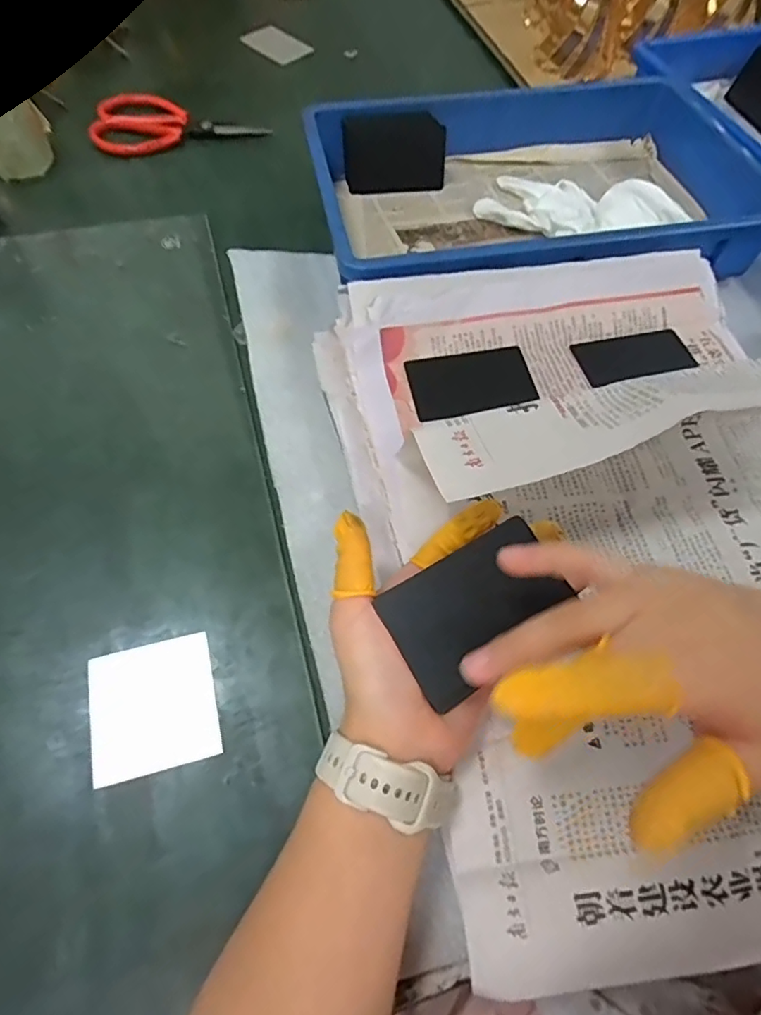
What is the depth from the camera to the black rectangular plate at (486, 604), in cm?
26.7
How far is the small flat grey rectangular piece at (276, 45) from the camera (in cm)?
67.2
